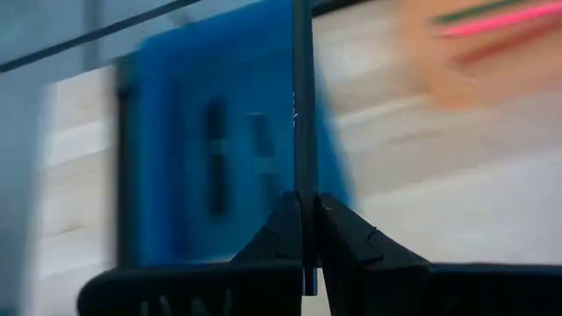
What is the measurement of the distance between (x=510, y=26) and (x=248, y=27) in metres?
0.30

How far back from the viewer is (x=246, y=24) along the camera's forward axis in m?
0.33

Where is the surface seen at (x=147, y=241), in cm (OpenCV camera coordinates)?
(-12.4, 7.4, 25.9)

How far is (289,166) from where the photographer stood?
0.988ft

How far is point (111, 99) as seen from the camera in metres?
0.37

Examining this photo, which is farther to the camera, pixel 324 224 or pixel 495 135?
pixel 495 135

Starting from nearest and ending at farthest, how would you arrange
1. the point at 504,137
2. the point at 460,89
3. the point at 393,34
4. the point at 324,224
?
the point at 324,224, the point at 504,137, the point at 460,89, the point at 393,34

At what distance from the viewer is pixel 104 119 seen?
35.9cm

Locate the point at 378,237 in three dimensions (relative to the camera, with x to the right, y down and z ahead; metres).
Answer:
(0.024, 0.019, 0.071)

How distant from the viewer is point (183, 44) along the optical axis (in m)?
0.34

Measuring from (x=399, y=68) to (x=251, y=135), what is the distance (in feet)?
0.60

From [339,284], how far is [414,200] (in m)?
0.24

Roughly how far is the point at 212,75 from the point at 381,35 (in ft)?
0.70

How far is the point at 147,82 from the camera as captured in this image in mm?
335

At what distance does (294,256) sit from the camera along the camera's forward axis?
62 millimetres

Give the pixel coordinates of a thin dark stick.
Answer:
(300,105)

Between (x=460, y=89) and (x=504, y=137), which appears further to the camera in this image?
(x=460, y=89)

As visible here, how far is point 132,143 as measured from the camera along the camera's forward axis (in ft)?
1.12
